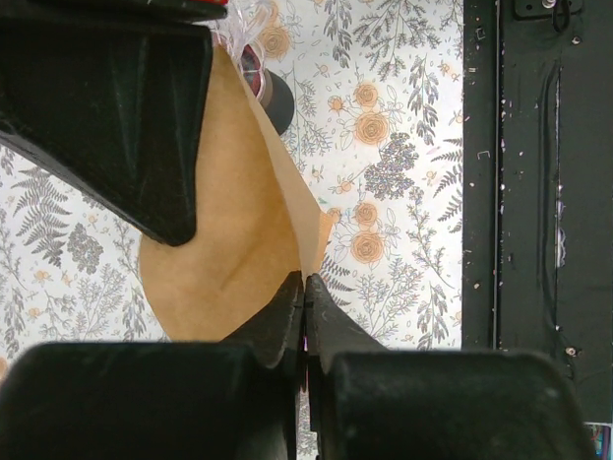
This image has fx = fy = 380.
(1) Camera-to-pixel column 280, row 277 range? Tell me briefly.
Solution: It's roughly 155 mm from the lens.
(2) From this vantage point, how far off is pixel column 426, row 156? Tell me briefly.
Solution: 463 mm, roughly.
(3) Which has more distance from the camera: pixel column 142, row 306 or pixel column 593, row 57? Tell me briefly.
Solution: I think pixel column 142, row 306.
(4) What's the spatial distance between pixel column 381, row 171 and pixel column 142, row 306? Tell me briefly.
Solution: Approximately 375 mm.
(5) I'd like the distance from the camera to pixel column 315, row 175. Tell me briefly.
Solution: Somewhere near 489 mm.
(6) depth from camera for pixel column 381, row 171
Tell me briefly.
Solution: Estimated at 474 mm.
